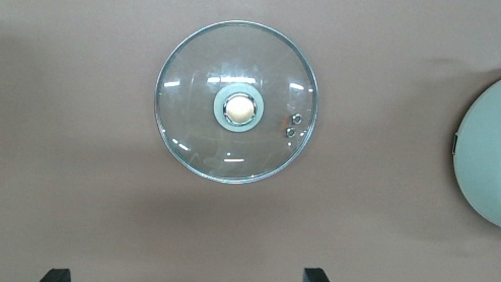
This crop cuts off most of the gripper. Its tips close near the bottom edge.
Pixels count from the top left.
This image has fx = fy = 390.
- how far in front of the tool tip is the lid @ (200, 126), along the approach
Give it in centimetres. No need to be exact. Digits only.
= 42
